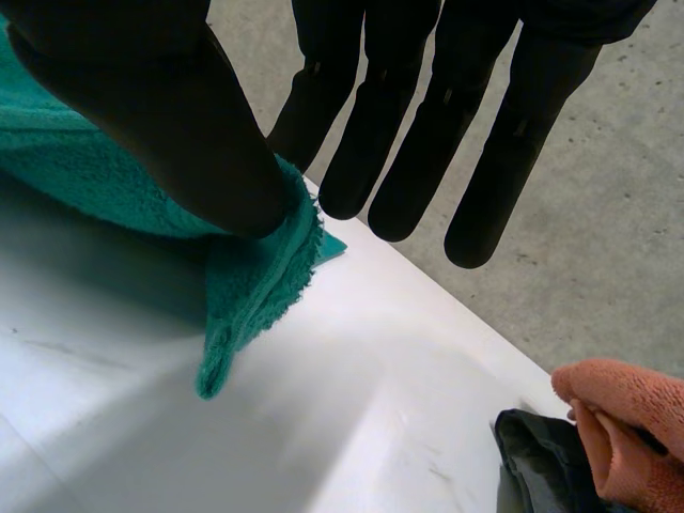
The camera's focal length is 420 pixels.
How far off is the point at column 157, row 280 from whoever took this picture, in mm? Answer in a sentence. Looking through the camera, the point at column 157, row 280 is about 245 millimetres away.
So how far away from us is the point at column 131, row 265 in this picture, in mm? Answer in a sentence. From the lens, the point at column 131, row 265 is about 243 millimetres away.
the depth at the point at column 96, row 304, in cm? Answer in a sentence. Along the camera's viewing axis, the point at column 96, row 304 is 20.8 centimetres out.
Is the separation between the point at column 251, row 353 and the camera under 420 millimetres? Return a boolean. true
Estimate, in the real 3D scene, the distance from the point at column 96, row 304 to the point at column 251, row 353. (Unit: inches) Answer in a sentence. From the point at column 96, row 304 to the point at column 251, row 353 it is 3.4 inches.
